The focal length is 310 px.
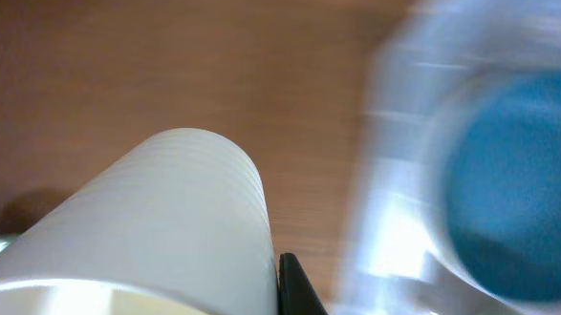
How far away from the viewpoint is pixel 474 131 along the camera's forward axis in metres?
0.301

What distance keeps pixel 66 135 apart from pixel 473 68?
41.4cm

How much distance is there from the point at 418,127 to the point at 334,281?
184 millimetres

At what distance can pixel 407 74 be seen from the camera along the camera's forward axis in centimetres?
31.8

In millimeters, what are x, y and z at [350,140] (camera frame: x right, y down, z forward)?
(71, -17, 319)

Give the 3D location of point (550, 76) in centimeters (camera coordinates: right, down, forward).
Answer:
(23.3, -7.0, 26.8)

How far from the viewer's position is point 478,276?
0.281 meters

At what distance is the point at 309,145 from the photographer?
316mm

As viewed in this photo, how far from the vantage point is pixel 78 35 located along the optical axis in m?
0.290

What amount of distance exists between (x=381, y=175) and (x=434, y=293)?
0.146 meters

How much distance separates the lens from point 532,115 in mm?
299

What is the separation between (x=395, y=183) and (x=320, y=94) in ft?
0.398

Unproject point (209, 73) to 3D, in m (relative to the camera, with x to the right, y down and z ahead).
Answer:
(-0.069, -0.082, 0.302)

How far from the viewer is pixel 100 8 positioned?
290 millimetres

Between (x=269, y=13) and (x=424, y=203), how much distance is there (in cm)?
25.2

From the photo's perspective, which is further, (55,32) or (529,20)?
(529,20)

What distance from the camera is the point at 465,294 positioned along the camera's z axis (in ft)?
1.119

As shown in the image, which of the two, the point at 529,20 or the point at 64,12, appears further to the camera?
the point at 529,20

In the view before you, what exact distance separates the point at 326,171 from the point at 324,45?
12.6 cm

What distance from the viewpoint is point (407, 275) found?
0.334m
